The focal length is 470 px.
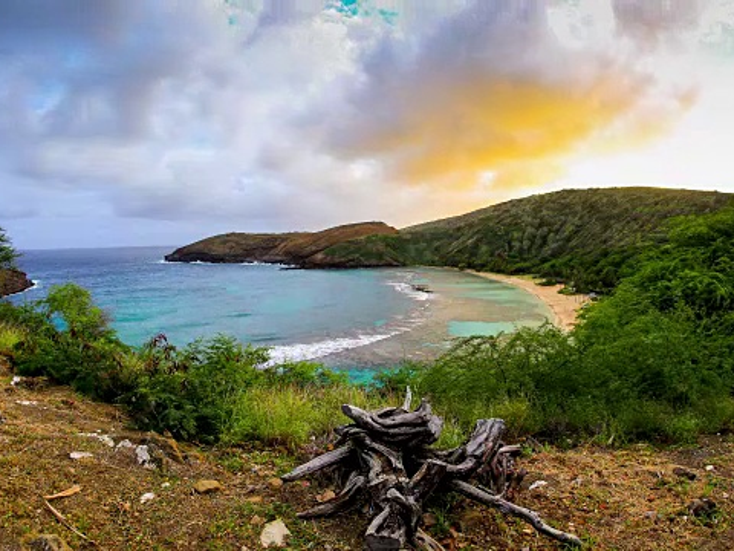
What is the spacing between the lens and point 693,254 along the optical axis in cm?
1140

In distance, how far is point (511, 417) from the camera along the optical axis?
695 centimetres

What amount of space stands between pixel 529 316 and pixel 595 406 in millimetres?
23783

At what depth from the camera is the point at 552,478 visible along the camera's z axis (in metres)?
5.04

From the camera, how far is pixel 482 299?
39388mm

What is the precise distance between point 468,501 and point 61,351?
19.4 ft

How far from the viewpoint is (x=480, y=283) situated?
55.0 metres

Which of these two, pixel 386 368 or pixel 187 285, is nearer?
pixel 386 368

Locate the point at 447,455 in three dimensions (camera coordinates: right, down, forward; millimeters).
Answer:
(760, 1716, 4475)

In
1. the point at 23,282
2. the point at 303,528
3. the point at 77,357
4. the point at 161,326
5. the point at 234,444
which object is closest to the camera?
the point at 303,528

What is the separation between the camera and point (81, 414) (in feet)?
17.0

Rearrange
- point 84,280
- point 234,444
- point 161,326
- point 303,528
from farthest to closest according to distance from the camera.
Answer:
point 84,280 > point 161,326 > point 234,444 > point 303,528

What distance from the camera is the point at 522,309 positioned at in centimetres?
3309

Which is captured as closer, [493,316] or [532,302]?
[493,316]

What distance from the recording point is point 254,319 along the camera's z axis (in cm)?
3152

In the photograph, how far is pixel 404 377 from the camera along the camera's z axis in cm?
1088

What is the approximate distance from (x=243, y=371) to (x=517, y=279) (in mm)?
58176

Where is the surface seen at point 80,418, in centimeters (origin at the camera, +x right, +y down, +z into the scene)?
(-316, 158, 500)

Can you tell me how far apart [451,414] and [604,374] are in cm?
266

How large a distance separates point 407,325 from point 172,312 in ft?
58.8

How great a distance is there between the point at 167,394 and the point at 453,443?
138 inches

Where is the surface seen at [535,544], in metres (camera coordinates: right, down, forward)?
(1.35, 2.15, 3.78)

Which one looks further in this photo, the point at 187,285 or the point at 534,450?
the point at 187,285
